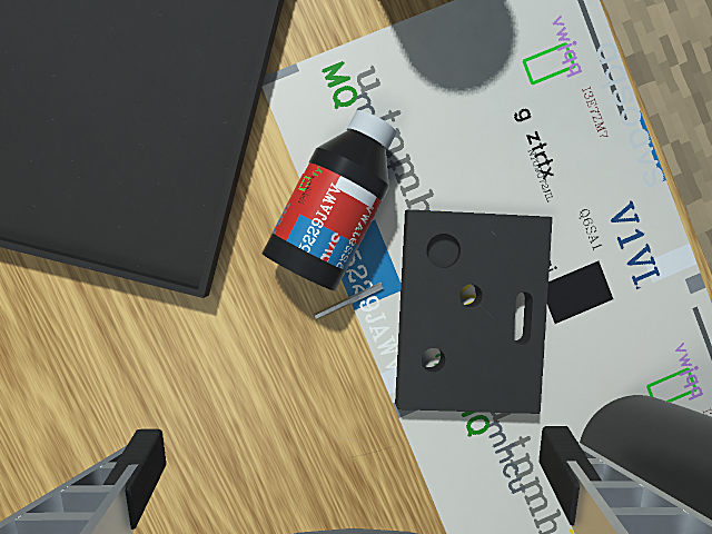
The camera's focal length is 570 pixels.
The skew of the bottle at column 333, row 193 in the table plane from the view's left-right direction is 63 degrees.
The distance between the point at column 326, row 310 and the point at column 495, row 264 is 5 inches.
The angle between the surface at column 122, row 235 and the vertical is 90 degrees.
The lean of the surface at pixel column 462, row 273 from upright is 90 degrees.
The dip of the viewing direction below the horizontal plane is 86 degrees.
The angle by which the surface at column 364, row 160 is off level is 34 degrees.
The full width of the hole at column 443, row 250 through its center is 1 inch.
